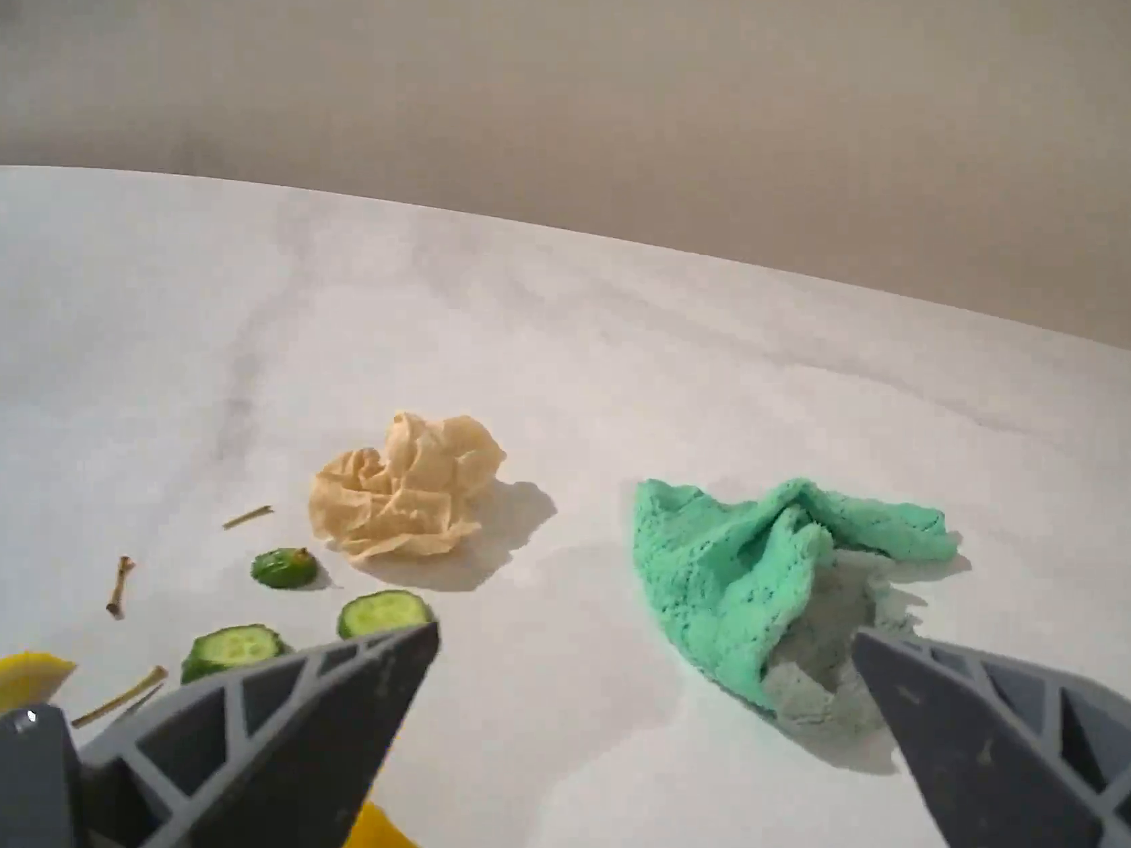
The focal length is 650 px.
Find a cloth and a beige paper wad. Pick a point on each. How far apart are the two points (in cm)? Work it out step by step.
Cloth: at (746, 576), depth ≈ 23.7 cm
Beige paper wad: at (403, 488), depth ≈ 23.4 cm
Offset in the image plane ≈ 12.8 cm
Depth offset = 23.7 - 23.4 = 0.3 cm
Total distance = √(offset in the image plane² + depth offset²) = √(12.8² + 0.3²) = 12.8 cm
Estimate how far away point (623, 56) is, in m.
0.860
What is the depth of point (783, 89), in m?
0.863
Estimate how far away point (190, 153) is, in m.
0.952
